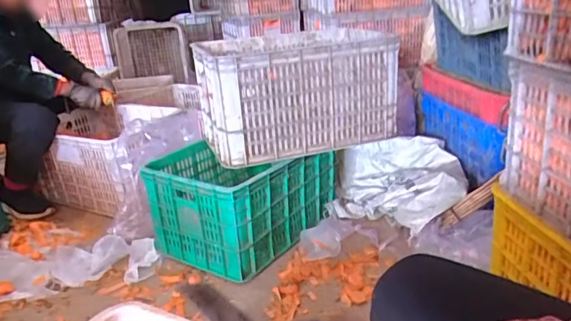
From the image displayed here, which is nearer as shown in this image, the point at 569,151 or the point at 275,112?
the point at 569,151

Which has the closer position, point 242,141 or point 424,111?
point 242,141

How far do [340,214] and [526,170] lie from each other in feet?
2.13

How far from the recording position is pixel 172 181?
1163 millimetres

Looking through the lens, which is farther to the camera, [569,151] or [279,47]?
[279,47]

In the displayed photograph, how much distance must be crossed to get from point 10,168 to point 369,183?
1.23 meters

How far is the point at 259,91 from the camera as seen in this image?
1.17m

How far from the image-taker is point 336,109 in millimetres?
1247

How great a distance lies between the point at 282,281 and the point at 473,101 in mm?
729

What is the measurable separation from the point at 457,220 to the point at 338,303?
429mm

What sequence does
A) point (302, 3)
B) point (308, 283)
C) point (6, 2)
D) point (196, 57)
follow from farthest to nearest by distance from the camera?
point (302, 3)
point (6, 2)
point (196, 57)
point (308, 283)

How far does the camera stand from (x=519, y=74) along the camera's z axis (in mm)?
819

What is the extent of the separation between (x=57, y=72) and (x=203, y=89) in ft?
3.00

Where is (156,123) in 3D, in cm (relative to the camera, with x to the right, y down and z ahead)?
(-40.1, -11.5, 148.2)

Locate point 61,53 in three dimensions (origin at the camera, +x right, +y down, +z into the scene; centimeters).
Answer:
(-88.3, -42.1, 188.2)

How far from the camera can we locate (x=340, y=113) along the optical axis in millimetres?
1251

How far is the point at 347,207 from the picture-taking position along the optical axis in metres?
1.46

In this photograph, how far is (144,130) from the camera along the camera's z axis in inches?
58.07

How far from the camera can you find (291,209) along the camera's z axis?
4.233 feet

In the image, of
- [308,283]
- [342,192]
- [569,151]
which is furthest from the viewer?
[342,192]

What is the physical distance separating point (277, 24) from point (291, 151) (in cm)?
129.9

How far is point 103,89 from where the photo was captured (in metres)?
1.81

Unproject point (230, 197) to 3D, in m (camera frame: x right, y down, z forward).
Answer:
(-0.125, 0.084, 1.092)
